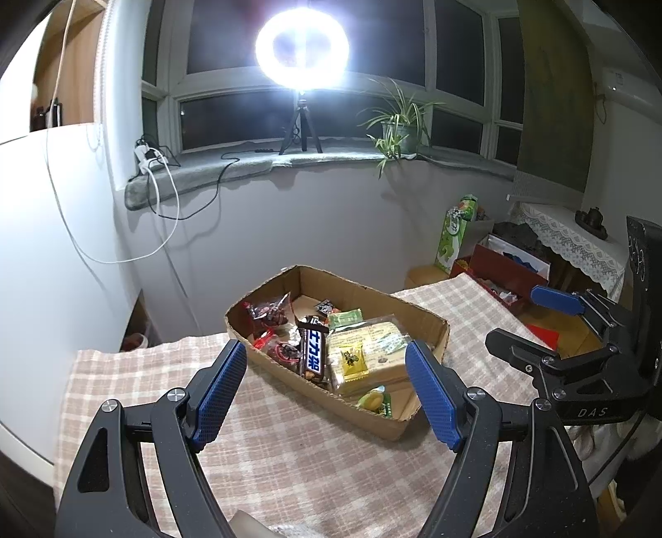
> how much deeper in the frame is the point at (508, 302) than the point at (473, 397)
61.8 centimetres
> Estimate how far from the lens the point at (352, 290) is.
38.2 centimetres
> Which has the lower depth value, the point at (126, 145) or the point at (310, 324)?
The point at (310, 324)
